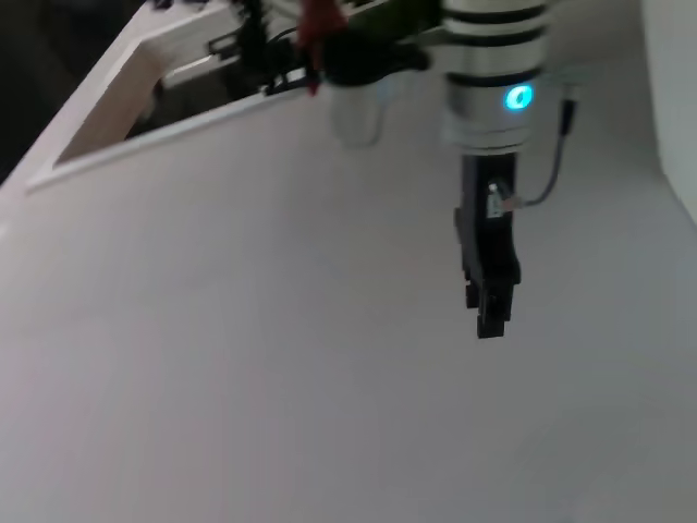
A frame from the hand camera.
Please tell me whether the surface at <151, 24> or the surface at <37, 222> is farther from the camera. The surface at <151, 24>
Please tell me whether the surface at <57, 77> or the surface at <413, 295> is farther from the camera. The surface at <57, 77>
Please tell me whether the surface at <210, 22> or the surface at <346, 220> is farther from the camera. The surface at <210, 22>
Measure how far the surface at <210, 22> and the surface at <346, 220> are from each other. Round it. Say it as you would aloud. Four feet
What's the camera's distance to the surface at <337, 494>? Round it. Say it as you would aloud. Two feet
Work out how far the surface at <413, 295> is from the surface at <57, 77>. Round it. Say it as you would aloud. Eleven feet
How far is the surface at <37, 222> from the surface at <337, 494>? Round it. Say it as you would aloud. Three feet
